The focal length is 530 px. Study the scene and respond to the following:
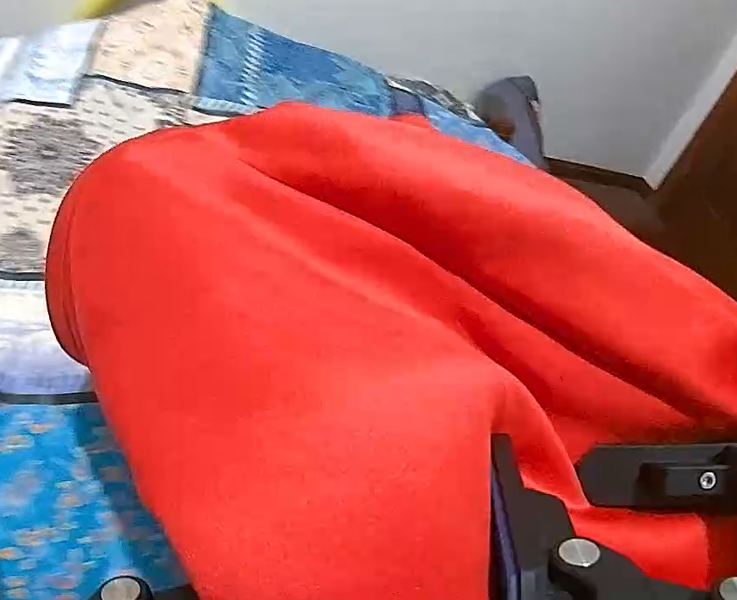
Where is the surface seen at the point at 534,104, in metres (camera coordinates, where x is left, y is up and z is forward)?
(-0.517, 0.632, 1.556)

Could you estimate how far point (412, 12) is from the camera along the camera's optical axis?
1.356 metres

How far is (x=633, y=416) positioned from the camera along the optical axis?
0.135 metres

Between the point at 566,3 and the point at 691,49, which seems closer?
the point at 566,3

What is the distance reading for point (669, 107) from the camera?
1.882 meters

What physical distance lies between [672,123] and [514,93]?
993 mm

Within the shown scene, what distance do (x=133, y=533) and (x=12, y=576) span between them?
0.085m

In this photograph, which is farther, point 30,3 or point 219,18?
point 30,3

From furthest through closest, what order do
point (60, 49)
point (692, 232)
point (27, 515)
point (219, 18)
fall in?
point (692, 232)
point (219, 18)
point (60, 49)
point (27, 515)

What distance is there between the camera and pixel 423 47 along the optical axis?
145.7 centimetres

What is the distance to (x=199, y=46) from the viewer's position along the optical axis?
0.548m

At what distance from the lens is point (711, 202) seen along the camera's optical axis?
6.129 ft

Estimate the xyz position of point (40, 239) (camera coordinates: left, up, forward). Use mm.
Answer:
(270, 51, 371)

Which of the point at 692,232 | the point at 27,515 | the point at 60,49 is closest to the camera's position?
the point at 27,515

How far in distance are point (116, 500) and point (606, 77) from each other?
197.8 centimetres

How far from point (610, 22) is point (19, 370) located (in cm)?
188.5

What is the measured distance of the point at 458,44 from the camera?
1.474 m

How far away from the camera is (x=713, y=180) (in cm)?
185.1

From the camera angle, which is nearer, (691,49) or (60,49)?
(60,49)

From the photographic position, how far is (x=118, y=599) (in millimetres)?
68

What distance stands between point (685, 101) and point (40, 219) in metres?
2.347

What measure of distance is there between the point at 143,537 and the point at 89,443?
68 millimetres

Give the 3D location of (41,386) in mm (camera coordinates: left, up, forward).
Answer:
(220, -55, 302)
